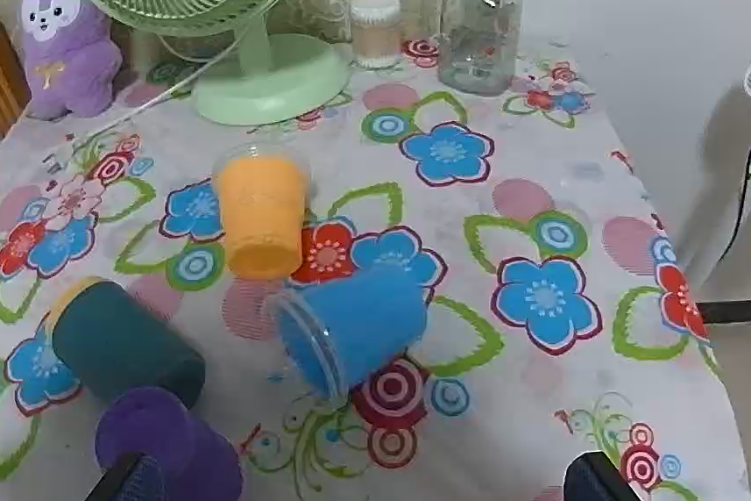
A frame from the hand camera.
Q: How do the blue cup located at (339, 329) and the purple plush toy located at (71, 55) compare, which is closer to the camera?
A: The blue cup
